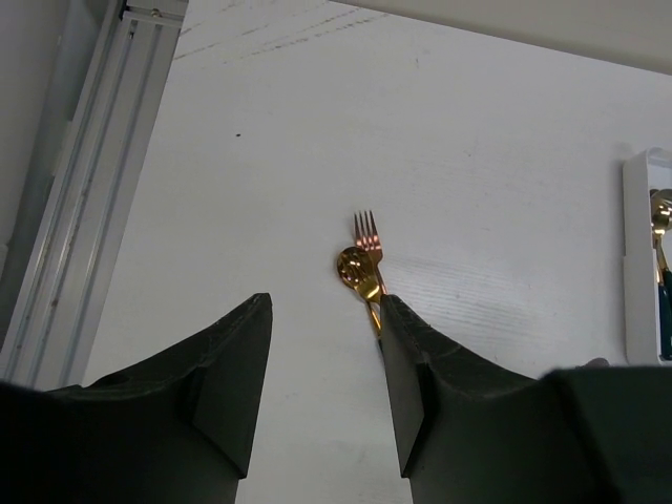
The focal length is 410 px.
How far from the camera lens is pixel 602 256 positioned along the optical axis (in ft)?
1.616

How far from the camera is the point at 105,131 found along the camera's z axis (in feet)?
1.546

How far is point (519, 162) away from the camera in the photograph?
507 mm

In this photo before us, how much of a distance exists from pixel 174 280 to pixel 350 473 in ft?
0.865

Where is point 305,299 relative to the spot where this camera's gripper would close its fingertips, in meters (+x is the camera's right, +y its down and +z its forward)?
(-0.030, 0.028, 0.288)

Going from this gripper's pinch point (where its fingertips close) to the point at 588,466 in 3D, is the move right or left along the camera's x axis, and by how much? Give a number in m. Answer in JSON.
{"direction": "right", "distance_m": 0.025}

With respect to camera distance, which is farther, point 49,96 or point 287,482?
point 49,96

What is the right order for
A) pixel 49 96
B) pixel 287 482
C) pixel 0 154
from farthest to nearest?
1. pixel 49 96
2. pixel 0 154
3. pixel 287 482

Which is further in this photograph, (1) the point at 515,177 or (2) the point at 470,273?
(1) the point at 515,177

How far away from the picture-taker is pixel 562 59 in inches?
21.69

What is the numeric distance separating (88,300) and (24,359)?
8.3 centimetres

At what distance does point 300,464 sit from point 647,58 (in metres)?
0.680

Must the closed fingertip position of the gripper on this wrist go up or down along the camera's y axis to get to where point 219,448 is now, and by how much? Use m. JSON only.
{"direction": "down", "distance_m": 0.026}

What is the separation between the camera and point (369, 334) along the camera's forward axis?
43.8 centimetres

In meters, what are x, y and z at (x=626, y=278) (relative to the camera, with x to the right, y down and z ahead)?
(0.343, 0.025, 0.486)

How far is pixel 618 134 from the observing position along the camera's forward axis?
535 mm

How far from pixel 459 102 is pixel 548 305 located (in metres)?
0.270

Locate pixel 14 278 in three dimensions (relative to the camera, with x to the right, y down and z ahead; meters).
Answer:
(-0.361, 0.023, 0.451)

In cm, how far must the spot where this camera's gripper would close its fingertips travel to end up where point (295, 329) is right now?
28.9

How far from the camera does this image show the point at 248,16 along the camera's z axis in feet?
1.664

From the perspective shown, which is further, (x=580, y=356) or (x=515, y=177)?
(x=515, y=177)

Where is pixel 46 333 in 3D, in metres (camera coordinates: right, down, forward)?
(-0.300, 0.077, 0.418)

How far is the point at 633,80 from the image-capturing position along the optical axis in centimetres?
55.8

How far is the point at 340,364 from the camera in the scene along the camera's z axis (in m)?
0.427

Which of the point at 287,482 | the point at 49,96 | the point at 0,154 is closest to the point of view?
the point at 287,482

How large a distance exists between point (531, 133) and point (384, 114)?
19.1 cm

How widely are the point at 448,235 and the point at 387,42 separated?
0.863 ft
